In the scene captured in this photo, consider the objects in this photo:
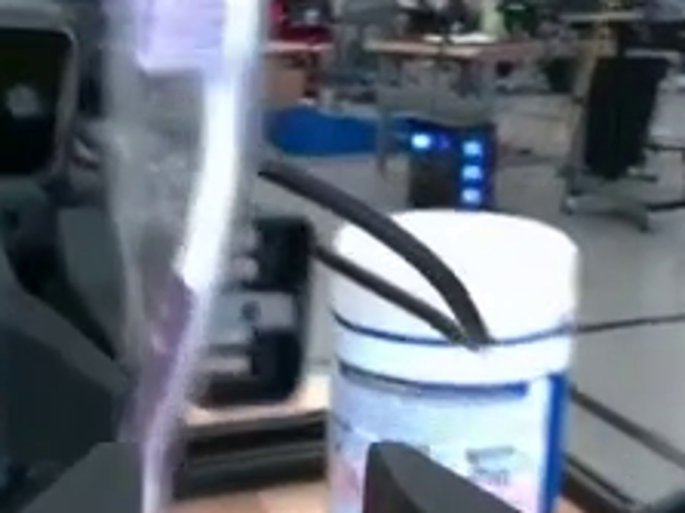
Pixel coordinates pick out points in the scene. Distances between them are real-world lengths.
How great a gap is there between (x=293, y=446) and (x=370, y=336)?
0.282 metres

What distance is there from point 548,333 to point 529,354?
0.042 feet

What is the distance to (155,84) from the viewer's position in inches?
5.41

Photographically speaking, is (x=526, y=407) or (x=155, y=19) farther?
(x=526, y=407)

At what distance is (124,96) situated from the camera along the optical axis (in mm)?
142

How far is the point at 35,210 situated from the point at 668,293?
4.115 metres

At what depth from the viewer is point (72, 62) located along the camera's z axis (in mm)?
256

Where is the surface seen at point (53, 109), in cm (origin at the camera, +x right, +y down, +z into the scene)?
(-7.6, -3.9, 25.8)

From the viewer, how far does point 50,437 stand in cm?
18.9

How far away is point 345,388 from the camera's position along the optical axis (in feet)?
1.488

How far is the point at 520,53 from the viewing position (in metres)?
5.369

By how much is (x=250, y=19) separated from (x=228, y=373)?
0.556ft

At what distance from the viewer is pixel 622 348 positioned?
140.65 inches

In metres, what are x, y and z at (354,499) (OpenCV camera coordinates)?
(0.004, 0.111, 0.459)

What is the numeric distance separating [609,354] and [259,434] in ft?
9.661

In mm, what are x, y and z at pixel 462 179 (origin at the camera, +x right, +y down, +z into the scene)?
(565, -375, 5188)

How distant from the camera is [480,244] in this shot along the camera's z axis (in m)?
0.448

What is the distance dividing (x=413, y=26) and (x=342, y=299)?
527.6 cm

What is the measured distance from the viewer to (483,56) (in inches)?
212.72
